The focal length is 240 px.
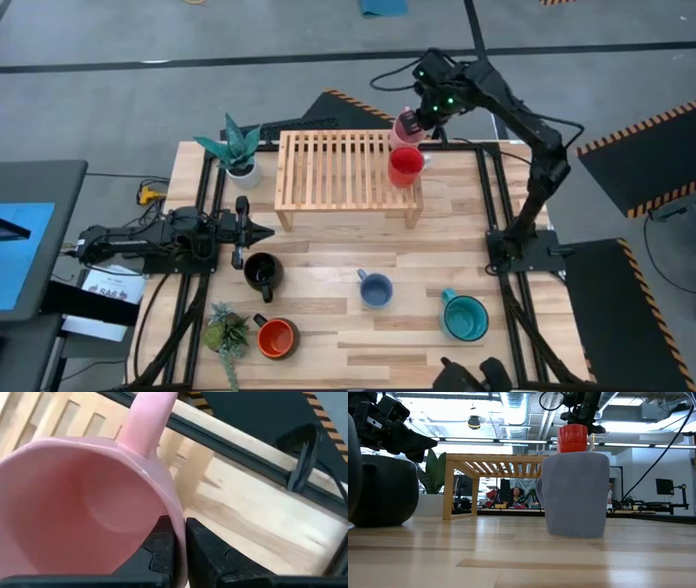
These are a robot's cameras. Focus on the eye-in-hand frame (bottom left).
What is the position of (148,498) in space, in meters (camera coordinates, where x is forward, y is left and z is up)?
(0.150, 0.017, -0.005)

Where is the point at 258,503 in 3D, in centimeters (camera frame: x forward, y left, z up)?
(37.3, -12.8, -2.1)

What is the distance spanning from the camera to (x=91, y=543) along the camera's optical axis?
0.486 ft

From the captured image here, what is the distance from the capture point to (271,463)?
362mm

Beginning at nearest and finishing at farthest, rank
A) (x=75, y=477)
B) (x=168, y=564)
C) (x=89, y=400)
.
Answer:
(x=168, y=564) → (x=75, y=477) → (x=89, y=400)

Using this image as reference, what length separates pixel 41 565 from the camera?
12.2 centimetres

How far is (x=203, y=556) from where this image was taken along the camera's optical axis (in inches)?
3.00

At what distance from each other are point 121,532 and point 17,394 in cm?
17.3

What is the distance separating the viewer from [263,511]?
1.222ft

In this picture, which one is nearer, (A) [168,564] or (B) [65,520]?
(A) [168,564]

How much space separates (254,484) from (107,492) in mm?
278

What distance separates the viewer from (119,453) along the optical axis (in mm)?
93

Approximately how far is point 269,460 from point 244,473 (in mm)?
42

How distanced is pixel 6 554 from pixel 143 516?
0.078m

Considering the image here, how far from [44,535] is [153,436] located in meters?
0.085

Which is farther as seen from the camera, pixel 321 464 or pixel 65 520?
pixel 321 464

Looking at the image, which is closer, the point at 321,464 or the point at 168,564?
the point at 168,564

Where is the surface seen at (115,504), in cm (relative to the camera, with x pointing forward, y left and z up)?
(15.4, 3.9, -1.0)

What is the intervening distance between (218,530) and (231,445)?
5.17 inches

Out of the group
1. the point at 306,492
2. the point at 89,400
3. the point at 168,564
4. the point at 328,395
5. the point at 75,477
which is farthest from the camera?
the point at 328,395

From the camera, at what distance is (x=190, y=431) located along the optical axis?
0.373 m

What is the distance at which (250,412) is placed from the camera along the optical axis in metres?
1.203

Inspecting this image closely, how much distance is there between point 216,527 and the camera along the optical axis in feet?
1.229
